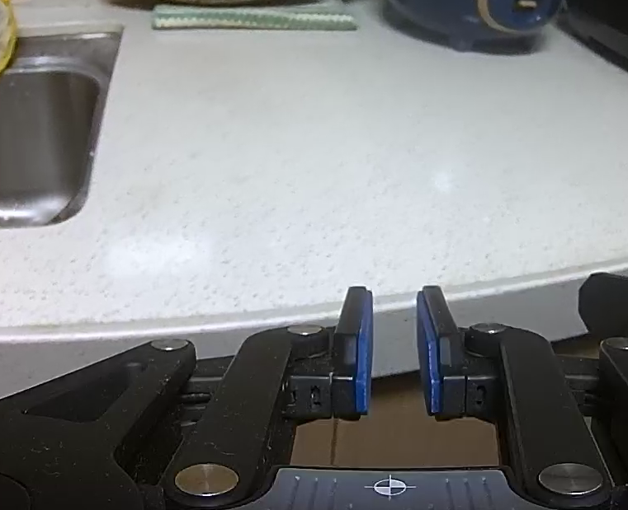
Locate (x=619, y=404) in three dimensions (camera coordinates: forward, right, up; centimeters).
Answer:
(8.2, 4.4, -2.4)

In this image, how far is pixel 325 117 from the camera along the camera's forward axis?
481mm

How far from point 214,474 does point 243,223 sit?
29.9 centimetres

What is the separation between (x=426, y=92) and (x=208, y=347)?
33.8 cm

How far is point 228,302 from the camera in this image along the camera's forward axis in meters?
0.308

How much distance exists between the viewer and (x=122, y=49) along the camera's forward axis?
579 mm

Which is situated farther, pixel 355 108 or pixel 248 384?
pixel 355 108

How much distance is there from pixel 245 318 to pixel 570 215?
22.7 cm

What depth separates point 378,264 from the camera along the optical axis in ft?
1.109

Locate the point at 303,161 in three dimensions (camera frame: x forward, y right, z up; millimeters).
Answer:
(423, -8, 64)

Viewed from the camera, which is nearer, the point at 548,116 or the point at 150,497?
the point at 150,497

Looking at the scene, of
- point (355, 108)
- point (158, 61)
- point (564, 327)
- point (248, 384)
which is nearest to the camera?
point (248, 384)

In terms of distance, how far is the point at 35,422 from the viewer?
0.242ft

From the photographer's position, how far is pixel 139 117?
1.511ft

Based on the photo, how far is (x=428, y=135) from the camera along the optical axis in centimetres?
46.6

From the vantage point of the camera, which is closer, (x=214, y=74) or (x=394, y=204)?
(x=394, y=204)

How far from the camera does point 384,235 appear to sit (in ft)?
1.183

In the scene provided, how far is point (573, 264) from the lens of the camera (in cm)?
34.5

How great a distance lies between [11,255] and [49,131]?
1.206 feet

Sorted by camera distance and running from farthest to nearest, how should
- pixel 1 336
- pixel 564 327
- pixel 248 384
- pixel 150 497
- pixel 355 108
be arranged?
pixel 355 108 > pixel 564 327 > pixel 1 336 > pixel 248 384 > pixel 150 497

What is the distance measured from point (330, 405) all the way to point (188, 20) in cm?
60.9

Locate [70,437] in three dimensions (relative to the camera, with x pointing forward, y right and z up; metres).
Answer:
(0.071, -0.031, -0.024)

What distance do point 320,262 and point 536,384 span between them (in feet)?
0.837
